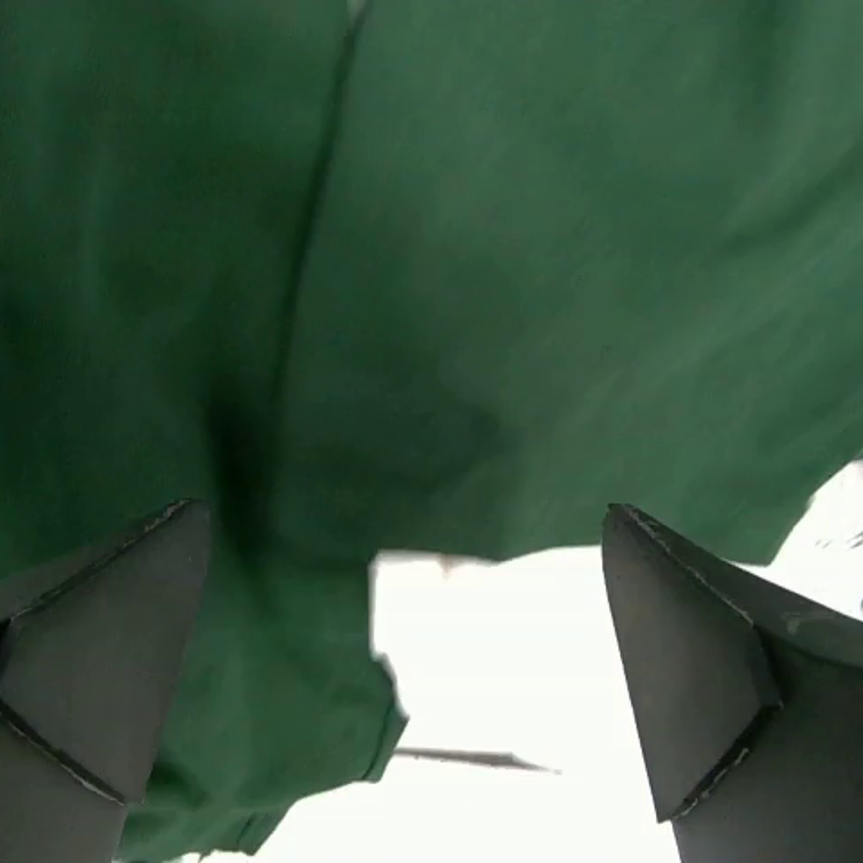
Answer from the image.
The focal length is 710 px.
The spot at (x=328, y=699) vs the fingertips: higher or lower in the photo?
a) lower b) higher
a
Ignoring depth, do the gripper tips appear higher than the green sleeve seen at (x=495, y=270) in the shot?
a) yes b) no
b
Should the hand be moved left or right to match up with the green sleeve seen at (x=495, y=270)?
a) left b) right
b
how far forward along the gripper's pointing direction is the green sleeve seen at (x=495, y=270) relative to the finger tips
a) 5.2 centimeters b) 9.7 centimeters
a
